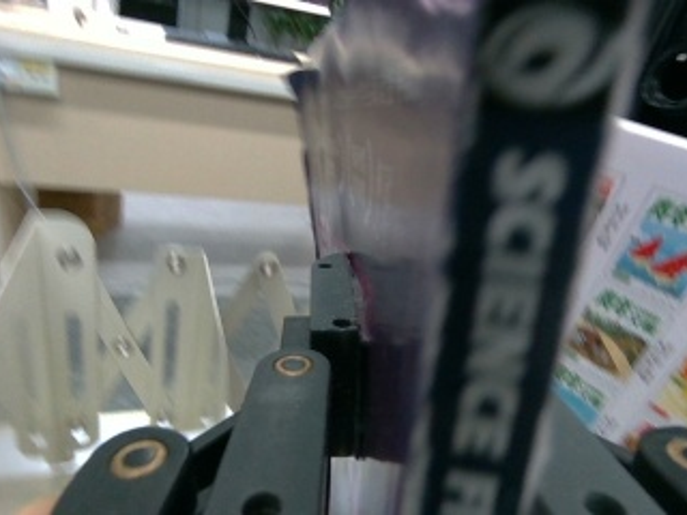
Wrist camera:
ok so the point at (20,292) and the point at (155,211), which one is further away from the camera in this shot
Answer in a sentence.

Of the pair the point at (20,292) and the point at (155,211), the one farther out is the point at (155,211).

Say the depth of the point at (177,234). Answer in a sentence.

The distance between the lens and the point at (177,234) is 75.2 in.

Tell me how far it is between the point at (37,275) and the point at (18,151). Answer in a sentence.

The distance of the point at (37,275) from the point at (18,151) is about 50.8 in.

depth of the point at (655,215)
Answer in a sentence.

From the lens, the point at (655,215) is about 6.1 in away.

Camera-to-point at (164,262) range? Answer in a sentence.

The camera is separated from the point at (164,262) by 9.1 in.

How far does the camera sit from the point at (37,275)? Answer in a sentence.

The estimated depth of the point at (37,275) from the camera is 8.1 in.

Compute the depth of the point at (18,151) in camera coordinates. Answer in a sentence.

From where the picture was taken, the point at (18,151) is about 48.1 in away.

